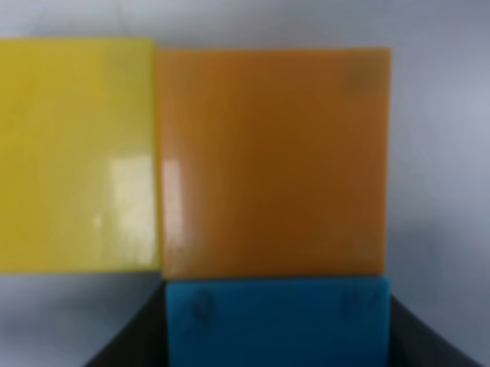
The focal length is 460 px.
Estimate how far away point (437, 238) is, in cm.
11.4
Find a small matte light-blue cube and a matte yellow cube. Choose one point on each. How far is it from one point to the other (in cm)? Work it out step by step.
Small matte light-blue cube: at (277, 319), depth ~ 9.1 cm
Matte yellow cube: at (77, 153), depth ~ 9.2 cm
Offset in the image plane ~ 5.2 cm
Depth offset = 9.2 - 9.1 = 0.1 cm
Straight-line distance = sqrt(offset in the image plane**2 + depth offset**2) = sqrt(5.2**2 + 0.1**2) = 5.2 cm
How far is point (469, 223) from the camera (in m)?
0.113
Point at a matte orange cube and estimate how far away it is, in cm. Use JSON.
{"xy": [272, 160], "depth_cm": 8.8}
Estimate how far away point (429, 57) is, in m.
0.108
